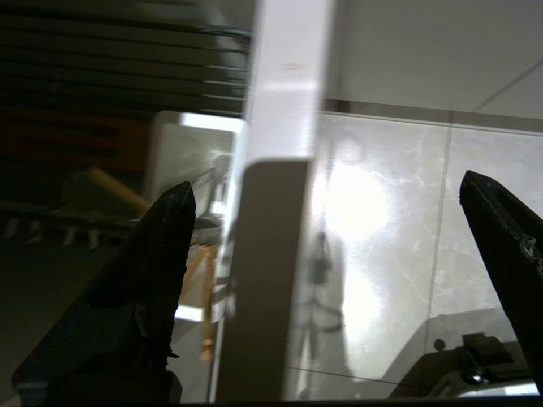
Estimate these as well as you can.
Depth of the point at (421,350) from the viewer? approx. 0.810 m
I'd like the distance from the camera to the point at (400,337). approx. 0.825 m
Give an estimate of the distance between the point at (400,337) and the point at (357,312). approx. 0.111 m
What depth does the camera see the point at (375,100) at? approx. 0.728 m
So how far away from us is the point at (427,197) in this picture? approx. 0.830 m
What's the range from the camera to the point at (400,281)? approx. 0.836 m
